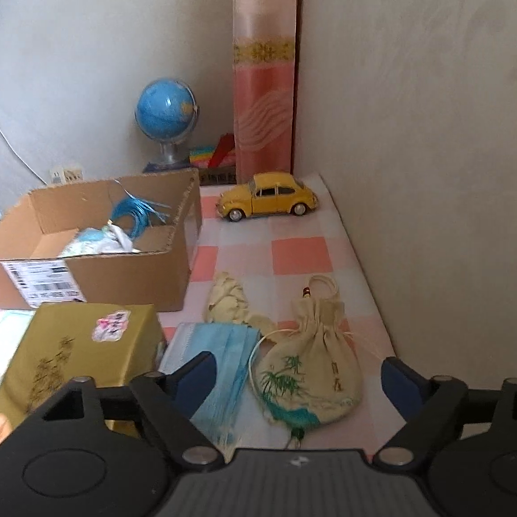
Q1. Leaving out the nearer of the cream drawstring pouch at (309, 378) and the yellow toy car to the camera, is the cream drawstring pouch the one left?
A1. No.

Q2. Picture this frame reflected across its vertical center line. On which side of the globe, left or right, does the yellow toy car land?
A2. Left.

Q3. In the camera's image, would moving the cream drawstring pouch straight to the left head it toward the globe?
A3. Yes.

